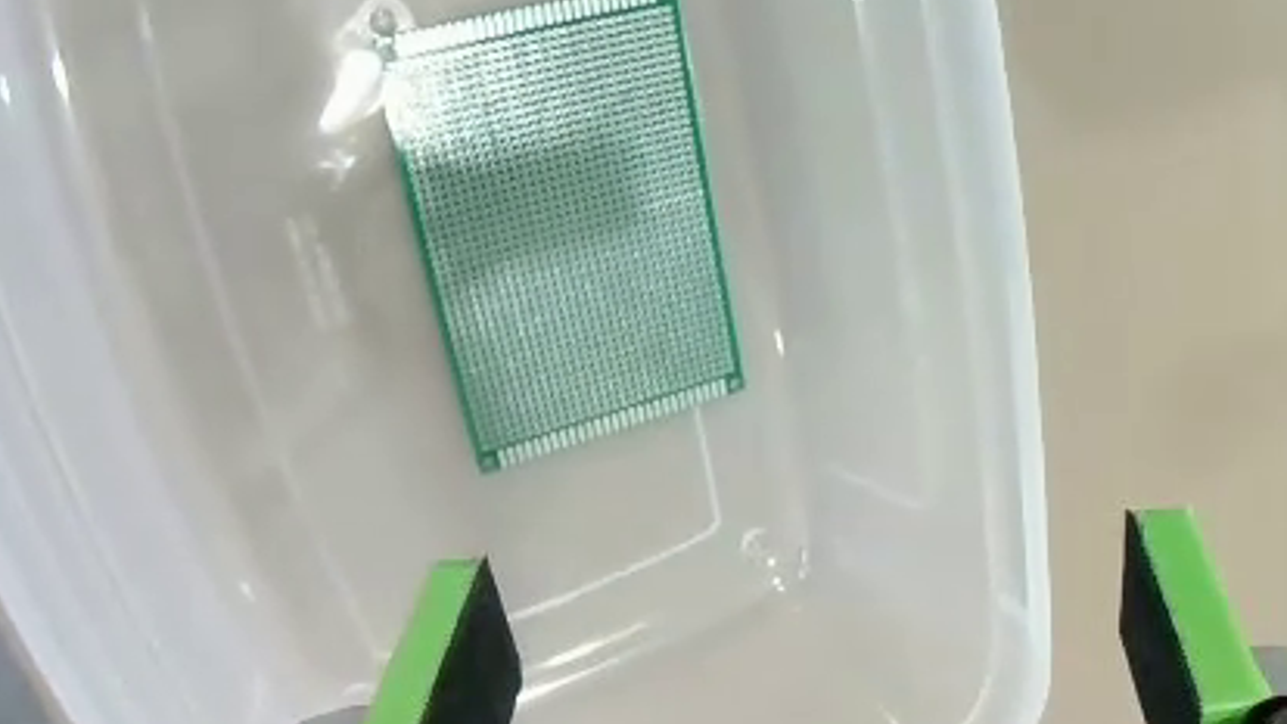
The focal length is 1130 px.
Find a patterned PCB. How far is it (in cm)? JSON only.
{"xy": [561, 222], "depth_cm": 29.5}
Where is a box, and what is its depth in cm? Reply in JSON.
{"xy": [977, 259], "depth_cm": 24.7}
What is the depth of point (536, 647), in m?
0.32
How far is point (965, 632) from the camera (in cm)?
28.8
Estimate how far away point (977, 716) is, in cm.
27.7
